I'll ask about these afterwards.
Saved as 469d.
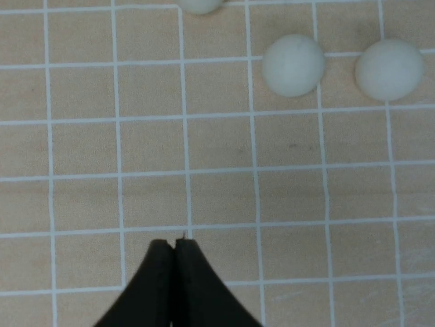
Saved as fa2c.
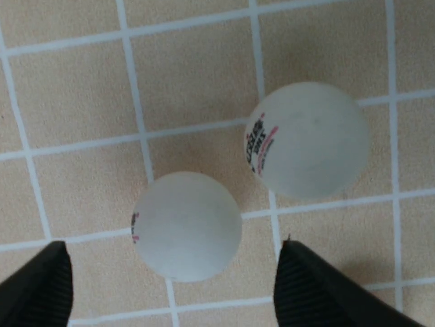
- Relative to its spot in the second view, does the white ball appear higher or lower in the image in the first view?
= higher
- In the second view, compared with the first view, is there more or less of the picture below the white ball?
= less
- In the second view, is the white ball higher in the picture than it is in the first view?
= no
